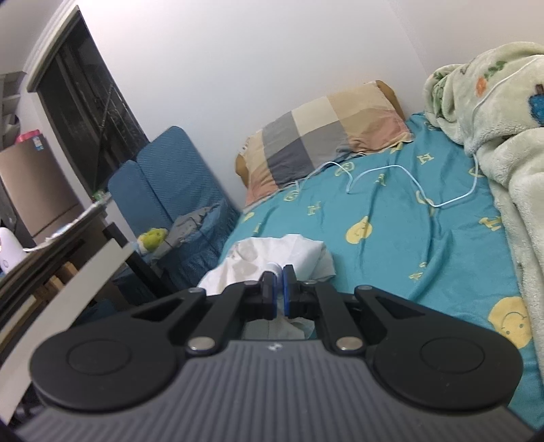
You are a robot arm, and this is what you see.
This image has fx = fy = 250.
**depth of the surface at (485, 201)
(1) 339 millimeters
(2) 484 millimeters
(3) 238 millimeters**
(1)

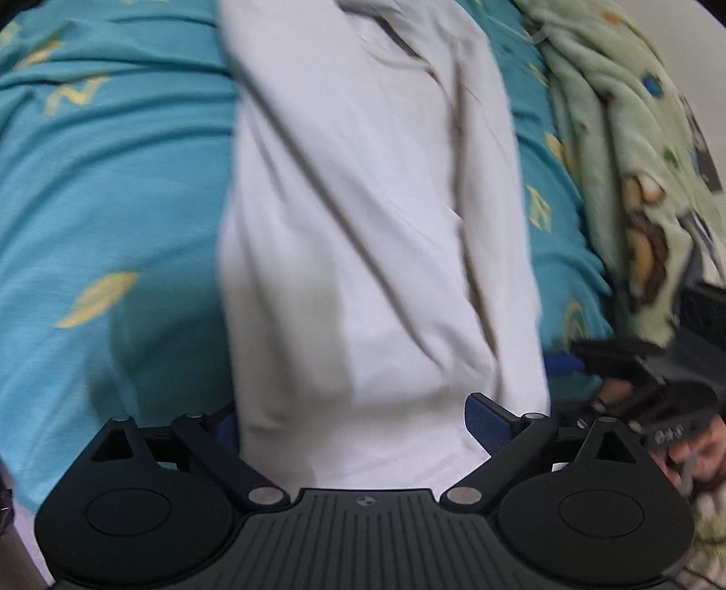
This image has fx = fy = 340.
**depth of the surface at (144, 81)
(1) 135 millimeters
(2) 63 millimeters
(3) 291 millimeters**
(1)

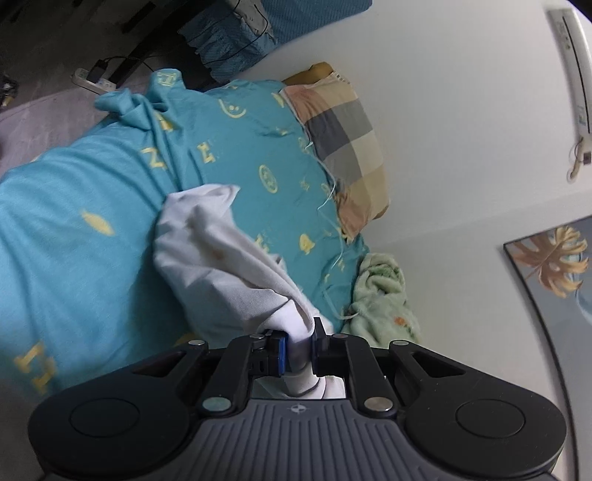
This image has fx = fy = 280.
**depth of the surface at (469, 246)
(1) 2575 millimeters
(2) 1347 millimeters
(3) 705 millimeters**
(2)

